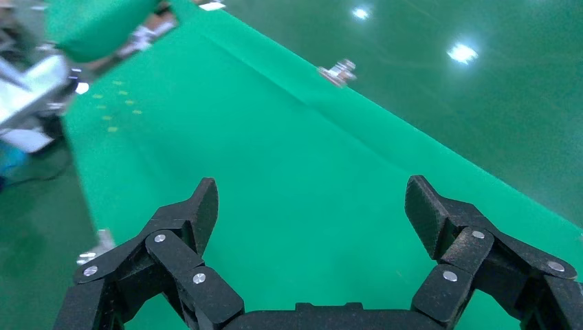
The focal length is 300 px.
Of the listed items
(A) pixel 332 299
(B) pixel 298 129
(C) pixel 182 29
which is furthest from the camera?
(C) pixel 182 29

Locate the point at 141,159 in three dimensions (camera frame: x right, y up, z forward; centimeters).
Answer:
(-34.0, 1.9, 67.1)

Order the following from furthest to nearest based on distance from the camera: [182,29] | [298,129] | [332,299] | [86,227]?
[86,227]
[182,29]
[298,129]
[332,299]

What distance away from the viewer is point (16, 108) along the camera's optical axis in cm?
155.7

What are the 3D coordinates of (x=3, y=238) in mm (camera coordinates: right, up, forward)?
(-1520, -370, 1561)

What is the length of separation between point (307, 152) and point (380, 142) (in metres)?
0.130

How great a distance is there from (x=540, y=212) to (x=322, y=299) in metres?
0.323

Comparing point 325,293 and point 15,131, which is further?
point 15,131

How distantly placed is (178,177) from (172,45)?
49.4 centimetres

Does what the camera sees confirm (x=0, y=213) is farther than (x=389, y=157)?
Yes

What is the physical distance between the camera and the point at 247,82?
70.2cm

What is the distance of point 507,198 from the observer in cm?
42.4

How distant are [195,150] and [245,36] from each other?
365 mm

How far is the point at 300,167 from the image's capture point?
0.540m

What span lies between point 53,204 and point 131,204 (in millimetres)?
1342

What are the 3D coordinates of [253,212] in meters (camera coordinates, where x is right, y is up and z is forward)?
(-0.070, -0.078, 0.525)

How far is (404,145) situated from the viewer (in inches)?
19.83

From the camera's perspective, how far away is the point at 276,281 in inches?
17.86

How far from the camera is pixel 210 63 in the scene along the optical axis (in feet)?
2.581

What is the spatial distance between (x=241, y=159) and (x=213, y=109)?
0.567ft

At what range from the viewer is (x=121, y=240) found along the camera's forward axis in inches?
22.35

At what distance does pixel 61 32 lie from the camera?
3.763 feet

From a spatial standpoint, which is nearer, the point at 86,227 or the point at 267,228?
the point at 267,228
